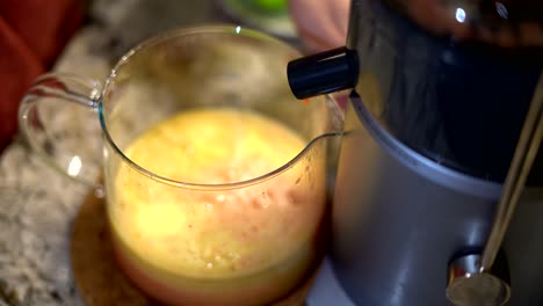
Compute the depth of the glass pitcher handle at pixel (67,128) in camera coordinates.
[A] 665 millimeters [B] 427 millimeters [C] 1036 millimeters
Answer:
[A] 665 millimeters
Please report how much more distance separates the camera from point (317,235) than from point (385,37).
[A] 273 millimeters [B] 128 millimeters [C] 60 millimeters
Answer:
[B] 128 millimeters
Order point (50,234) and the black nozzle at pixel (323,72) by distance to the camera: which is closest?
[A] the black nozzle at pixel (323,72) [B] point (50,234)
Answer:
[A] the black nozzle at pixel (323,72)
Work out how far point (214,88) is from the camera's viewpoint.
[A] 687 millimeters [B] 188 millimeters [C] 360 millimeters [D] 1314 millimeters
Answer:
[A] 687 millimeters
